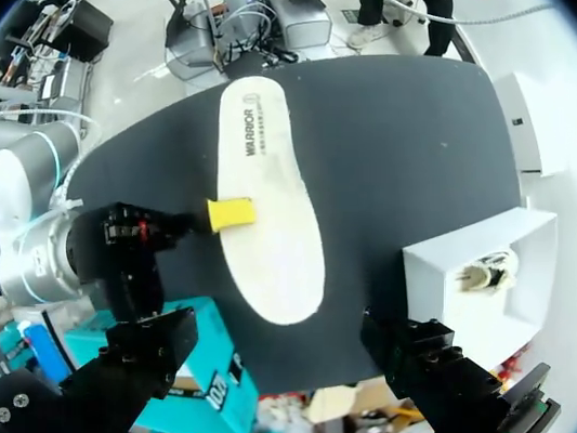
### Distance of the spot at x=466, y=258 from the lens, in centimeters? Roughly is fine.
25 cm

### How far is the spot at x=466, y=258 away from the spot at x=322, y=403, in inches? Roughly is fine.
50 in

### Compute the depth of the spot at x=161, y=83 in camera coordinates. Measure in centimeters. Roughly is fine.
110 cm

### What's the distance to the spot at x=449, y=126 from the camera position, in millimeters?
353 mm

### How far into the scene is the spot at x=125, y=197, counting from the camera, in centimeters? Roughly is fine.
40 cm

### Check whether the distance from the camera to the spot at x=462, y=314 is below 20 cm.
No

